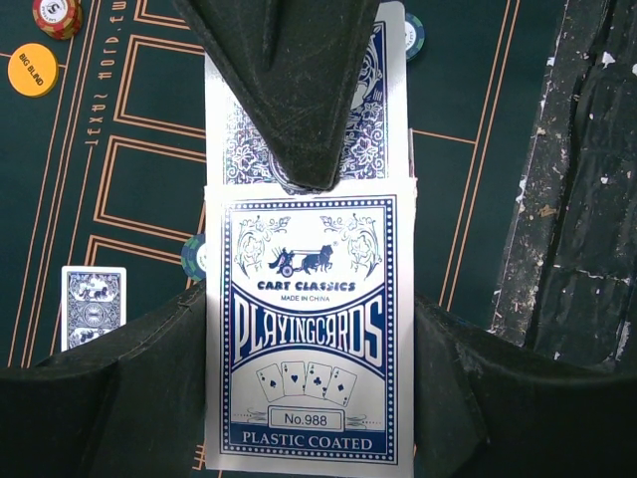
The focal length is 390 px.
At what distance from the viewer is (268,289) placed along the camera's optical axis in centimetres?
11.6

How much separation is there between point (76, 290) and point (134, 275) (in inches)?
2.34

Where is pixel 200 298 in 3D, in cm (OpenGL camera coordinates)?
(-3.3, -1.7, -11.7)

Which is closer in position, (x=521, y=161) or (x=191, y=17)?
(x=191, y=17)

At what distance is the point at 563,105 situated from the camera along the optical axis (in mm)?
318

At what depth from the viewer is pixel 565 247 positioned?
318 mm

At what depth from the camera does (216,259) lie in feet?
0.39

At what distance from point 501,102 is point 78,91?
37.0 centimetres

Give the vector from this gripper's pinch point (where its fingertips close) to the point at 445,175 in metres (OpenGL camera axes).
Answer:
(0.112, 0.073, -0.171)

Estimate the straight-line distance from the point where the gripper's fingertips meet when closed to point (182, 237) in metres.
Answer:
0.22

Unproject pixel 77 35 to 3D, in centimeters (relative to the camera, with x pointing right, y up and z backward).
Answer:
(-21.3, 18.8, -35.0)

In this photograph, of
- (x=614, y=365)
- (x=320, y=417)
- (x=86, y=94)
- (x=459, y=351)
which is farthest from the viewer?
(x=86, y=94)

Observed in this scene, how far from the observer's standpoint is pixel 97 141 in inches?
13.78

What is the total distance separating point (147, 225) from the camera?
0.35 metres

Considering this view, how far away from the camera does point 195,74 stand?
13.38 inches

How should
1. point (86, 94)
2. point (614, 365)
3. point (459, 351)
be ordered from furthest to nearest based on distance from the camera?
point (86, 94) > point (614, 365) > point (459, 351)

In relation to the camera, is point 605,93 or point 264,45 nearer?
point 264,45

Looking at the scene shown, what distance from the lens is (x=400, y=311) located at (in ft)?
0.36

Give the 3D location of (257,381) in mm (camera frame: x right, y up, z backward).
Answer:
(-9, -24, -68)

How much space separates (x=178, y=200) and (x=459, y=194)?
9.43 inches

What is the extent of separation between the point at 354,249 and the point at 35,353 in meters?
0.38

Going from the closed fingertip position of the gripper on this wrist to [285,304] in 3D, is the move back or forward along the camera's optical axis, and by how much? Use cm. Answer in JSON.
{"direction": "back", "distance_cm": 3.4}

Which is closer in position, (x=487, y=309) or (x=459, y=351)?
(x=459, y=351)

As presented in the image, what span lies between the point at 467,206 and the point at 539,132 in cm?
8.7

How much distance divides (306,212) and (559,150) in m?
0.30

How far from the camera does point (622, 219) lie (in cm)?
31.1

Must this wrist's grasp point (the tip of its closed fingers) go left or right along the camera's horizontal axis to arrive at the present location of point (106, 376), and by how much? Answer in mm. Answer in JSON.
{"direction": "left", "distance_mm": 16}
